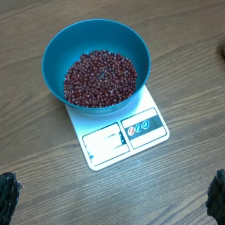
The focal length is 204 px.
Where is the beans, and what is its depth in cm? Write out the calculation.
Location: (99, 76)
Opposite edges: (64, 78), (137, 78)
Span in the image = 137 - 64 = 73 px
True span: about 12.9 cm
Depth = focal length * true span / span in the image = 204 * 12.9 / 73 = 36.0 cm
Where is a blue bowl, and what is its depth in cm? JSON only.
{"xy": [97, 34], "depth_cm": 36.5}
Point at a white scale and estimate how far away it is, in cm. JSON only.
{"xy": [103, 140], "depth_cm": 35.1}
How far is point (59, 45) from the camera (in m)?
0.341
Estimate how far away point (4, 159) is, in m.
0.357
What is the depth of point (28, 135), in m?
0.374
